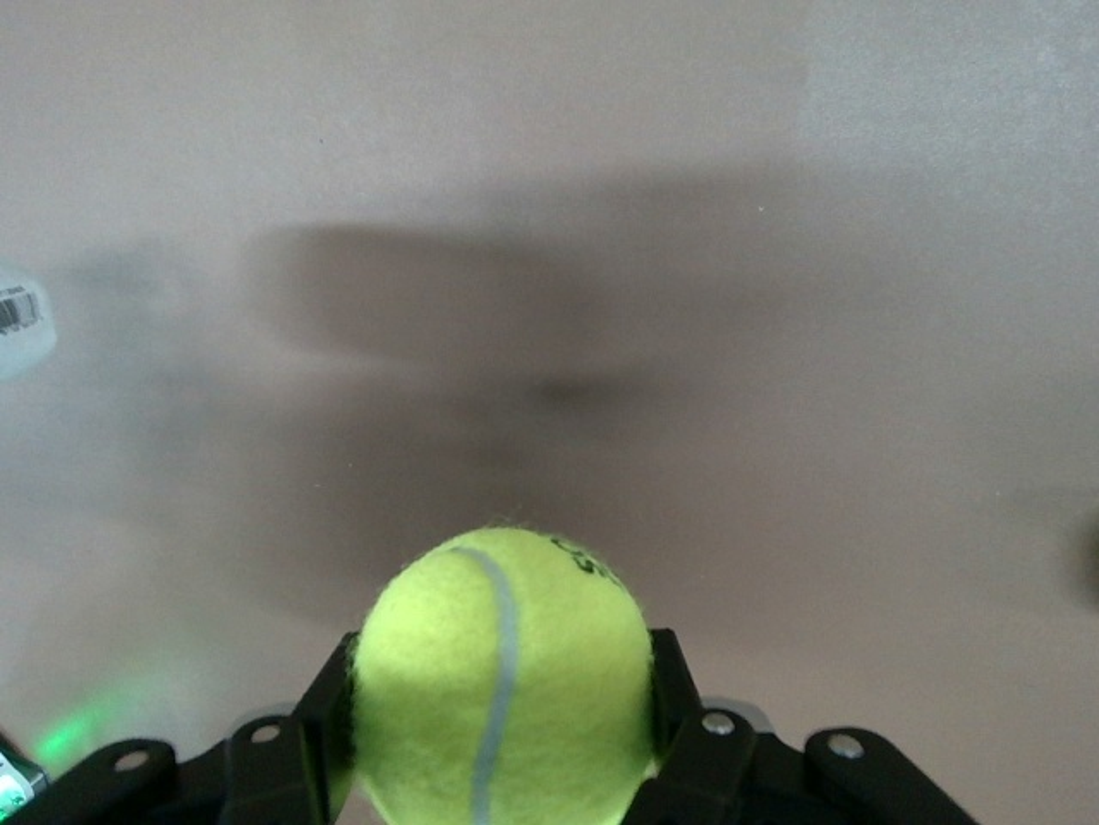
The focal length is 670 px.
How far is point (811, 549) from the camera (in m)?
0.35
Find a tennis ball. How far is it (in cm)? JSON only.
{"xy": [502, 666], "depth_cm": 11.0}
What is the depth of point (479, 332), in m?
0.38
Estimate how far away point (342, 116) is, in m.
0.36
